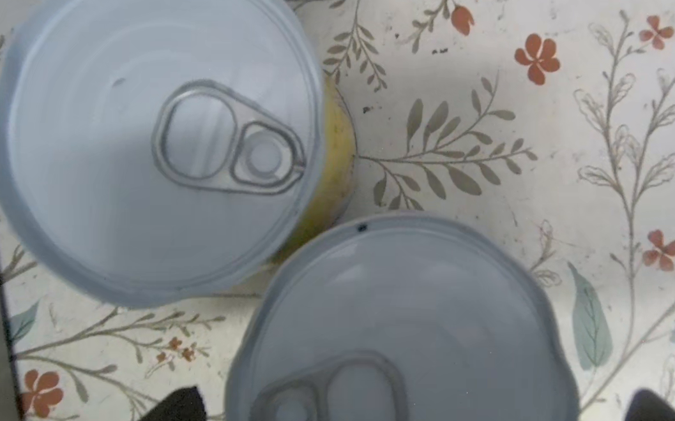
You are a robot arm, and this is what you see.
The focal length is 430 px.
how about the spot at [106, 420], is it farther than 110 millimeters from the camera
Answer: Yes.
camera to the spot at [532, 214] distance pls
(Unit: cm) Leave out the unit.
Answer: 14.6
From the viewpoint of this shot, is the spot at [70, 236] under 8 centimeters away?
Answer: No.
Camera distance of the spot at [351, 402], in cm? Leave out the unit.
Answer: 9.6
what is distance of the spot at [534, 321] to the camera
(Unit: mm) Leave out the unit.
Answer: 88
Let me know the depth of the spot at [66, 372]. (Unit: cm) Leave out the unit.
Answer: 17.4
